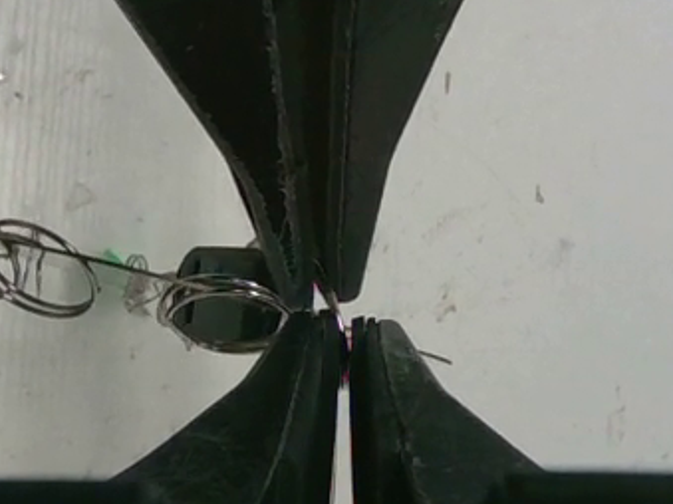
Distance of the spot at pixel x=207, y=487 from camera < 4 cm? no
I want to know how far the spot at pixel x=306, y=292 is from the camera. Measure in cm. 14 cm
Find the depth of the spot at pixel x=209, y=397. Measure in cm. 40 cm
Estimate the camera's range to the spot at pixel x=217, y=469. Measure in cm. 8 cm
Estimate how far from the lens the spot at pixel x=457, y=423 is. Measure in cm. 9 cm
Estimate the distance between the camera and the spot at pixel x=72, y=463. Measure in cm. 37 cm
